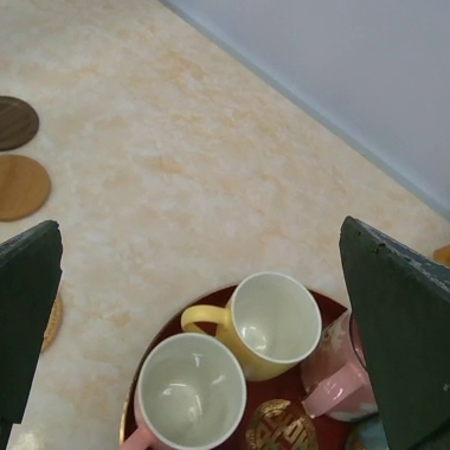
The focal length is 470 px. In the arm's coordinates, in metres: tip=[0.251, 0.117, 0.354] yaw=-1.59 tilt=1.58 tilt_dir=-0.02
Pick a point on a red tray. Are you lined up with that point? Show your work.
Red tray: pixel (276, 420)
Spot straight below the gripper: (115, 433)
Gap right in the image ≈ 0.151 m
Gap up in the image ≈ 0.021 m
Image right, in the arm's axes = (cos(yaw), sin(yaw)) = (cos(-1.59), sin(-1.59)) = (-0.019, -1.000)
Image up, in the arm's axes = (-sin(yaw), cos(yaw)) = (1.000, -0.019)
Move = gap right × image right + gap up × image up = 0.151 × (-0.019, -1.000) + 0.021 × (1.000, -0.019) = (0.018, -0.151) m
Goal = tip + move = (0.251, 0.117) + (0.018, -0.151) = (0.269, -0.034) m
Distance to move = √(0.018² + (-0.151)²) = 0.152 m
Lined up (within 0.02 m)? 0.152 ≥ 0.02, so no
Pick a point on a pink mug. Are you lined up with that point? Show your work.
Pink mug: pixel (334, 373)
Spot straight below the gripper: (115, 433)
Gap right in the image ≈ 0.175 m
Gap up in the image ≈ 0.042 m
Image right, in the arm's axes = (cos(yaw), sin(yaw)) = (cos(-1.59), sin(-1.59)) = (-0.019, -1.000)
Image up, in the arm's axes = (-sin(yaw), cos(yaw)) = (1.000, -0.019)
Move = gap right × image right + gap up × image up = 0.175 × (-0.019, -1.000) + 0.042 × (1.000, -0.019) = (0.039, -0.176) m
Goal = tip + move = (0.251, 0.117) + (0.039, -0.176) = (0.290, -0.059) m
Distance to move = √(0.039² + (-0.176)²) = 0.180 m
Lined up (within 0.02 m)? 0.180 ≥ 0.02, so no
